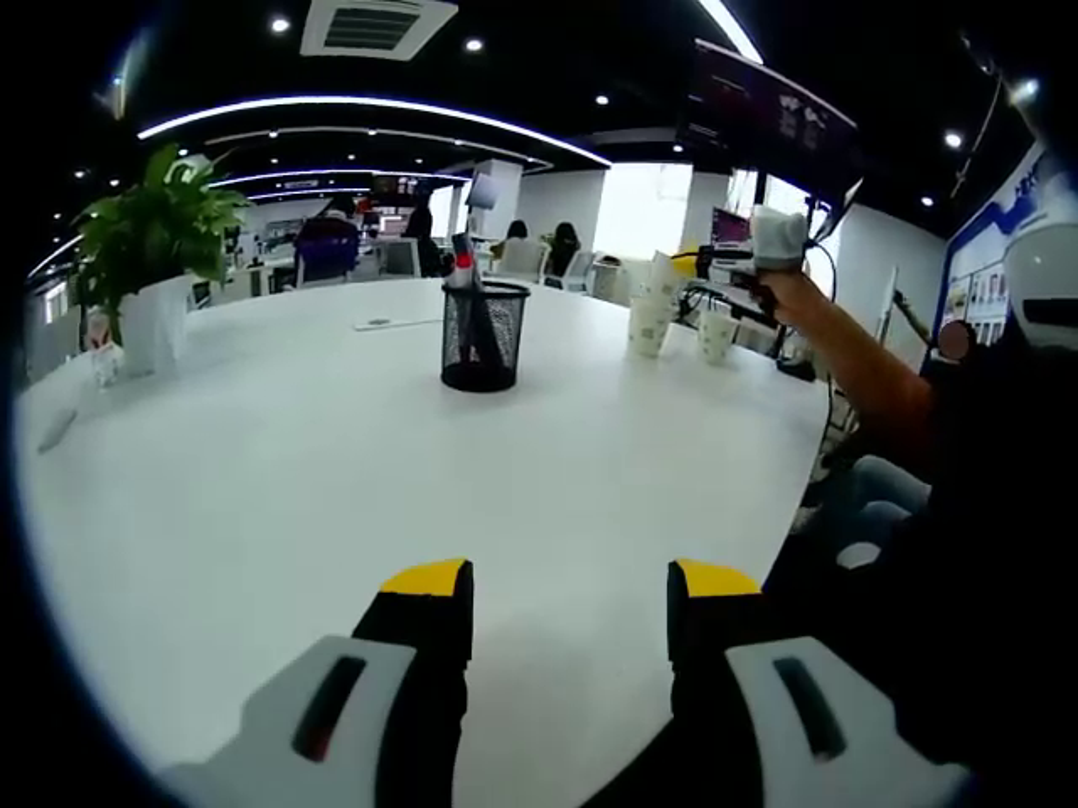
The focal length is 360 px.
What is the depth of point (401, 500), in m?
0.193
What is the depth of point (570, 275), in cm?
390.3
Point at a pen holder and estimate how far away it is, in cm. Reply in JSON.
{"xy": [484, 315], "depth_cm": 31.4}
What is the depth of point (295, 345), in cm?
40.0
